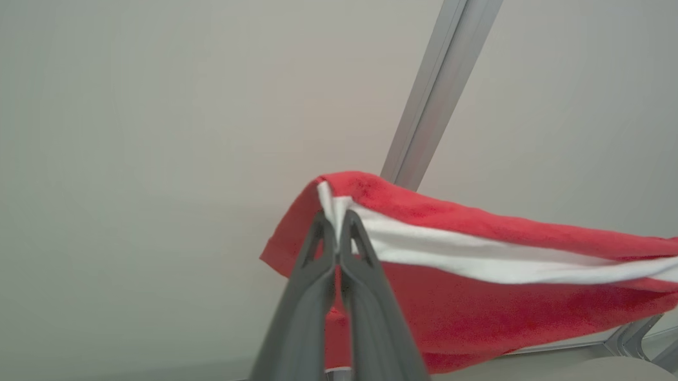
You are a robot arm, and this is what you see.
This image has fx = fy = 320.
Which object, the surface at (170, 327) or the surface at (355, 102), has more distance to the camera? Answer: the surface at (170, 327)
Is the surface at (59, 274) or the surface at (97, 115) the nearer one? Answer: Looks like the surface at (97, 115).
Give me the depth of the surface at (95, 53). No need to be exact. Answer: It's about 30 centimetres away.
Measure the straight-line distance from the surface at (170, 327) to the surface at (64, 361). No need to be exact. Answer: The distance is about 19 centimetres.
